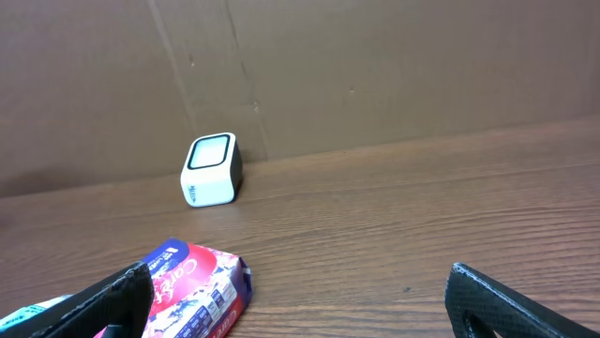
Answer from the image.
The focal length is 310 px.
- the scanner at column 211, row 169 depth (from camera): 51.1 cm
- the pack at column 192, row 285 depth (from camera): 28.1 cm
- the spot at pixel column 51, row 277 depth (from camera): 43.4 cm
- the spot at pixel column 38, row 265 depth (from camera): 46.8 cm
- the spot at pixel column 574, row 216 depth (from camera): 33.7 cm
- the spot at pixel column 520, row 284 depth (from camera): 27.8 cm
